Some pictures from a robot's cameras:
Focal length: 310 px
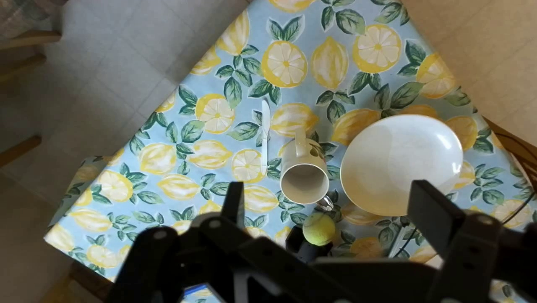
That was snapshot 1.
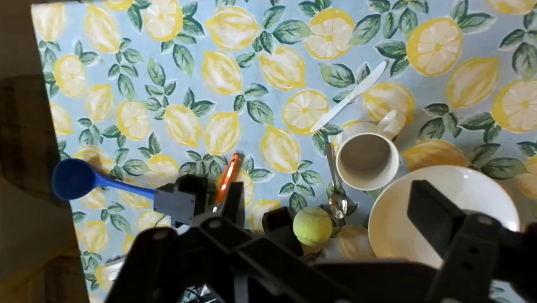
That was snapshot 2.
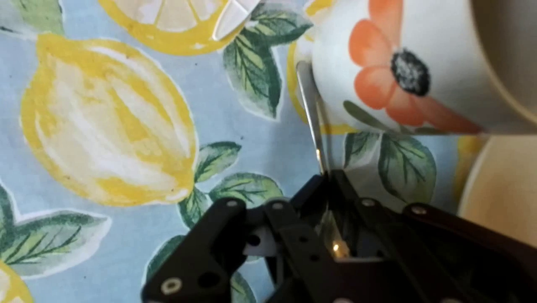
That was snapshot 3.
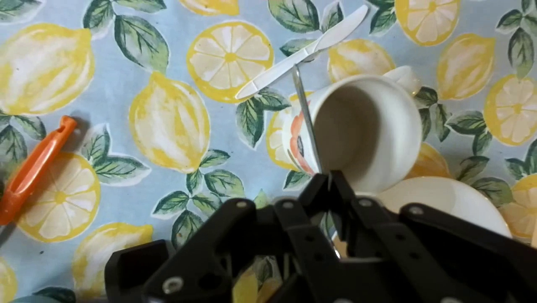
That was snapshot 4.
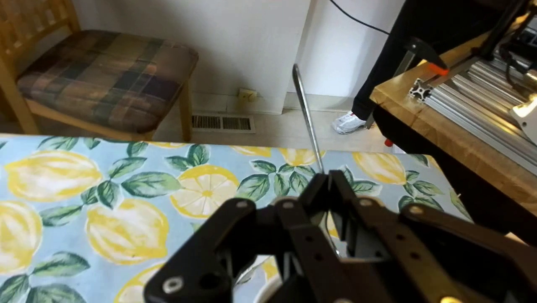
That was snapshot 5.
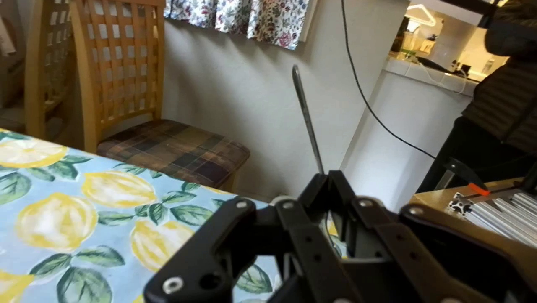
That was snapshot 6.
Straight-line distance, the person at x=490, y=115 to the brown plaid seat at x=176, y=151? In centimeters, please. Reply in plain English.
I get 106.6 cm.
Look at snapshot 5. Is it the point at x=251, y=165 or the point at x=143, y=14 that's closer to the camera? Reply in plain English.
I'd say the point at x=251, y=165.
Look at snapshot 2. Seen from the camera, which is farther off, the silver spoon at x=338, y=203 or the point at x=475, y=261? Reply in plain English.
The farther one is the silver spoon at x=338, y=203.
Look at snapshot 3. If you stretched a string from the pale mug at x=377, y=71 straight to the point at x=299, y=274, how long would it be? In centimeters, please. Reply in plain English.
~7.1 cm
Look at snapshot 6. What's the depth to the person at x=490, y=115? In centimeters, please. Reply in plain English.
Depth: 101.8 cm.
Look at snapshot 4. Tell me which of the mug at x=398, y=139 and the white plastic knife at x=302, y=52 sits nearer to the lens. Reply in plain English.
Looks like the mug.
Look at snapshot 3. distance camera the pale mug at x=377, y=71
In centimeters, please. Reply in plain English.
Looks like 10.6 cm.
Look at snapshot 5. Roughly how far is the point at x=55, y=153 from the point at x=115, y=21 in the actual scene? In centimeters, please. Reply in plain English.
Best guess: 105.8 cm.
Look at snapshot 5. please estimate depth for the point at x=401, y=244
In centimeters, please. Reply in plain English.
9.4 cm, roughly.
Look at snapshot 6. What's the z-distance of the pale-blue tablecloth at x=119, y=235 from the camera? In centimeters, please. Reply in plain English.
The depth is 31.7 cm.
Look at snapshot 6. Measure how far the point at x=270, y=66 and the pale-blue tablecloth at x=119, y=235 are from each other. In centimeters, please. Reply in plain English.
About 106.2 cm apart.
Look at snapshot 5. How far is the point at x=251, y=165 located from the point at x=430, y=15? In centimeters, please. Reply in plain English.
Approximately 101.7 cm.
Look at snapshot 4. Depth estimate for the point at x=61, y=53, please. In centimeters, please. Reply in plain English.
Its depth is about 26.2 cm.
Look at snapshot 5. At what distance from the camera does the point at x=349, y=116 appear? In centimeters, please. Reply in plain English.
Somewhere near 163.8 cm.
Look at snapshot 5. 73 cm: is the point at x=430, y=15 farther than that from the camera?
yes
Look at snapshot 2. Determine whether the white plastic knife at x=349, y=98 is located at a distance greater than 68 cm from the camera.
no
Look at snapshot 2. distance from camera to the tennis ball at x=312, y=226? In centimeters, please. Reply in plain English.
Looks like 49.8 cm.
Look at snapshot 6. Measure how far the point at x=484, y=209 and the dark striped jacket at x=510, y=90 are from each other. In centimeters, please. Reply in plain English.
The distance is about 60.2 cm.
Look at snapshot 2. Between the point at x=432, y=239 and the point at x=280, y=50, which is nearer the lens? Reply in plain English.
The point at x=432, y=239 is nearer the lens.
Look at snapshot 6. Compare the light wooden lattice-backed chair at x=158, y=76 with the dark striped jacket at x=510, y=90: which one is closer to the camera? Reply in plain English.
The dark striped jacket is in front.
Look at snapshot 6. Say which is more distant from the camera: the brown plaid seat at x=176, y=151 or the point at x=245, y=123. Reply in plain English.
Probably the point at x=245, y=123.
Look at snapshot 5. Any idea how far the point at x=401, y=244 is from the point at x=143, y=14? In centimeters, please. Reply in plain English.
I get 133.5 cm.
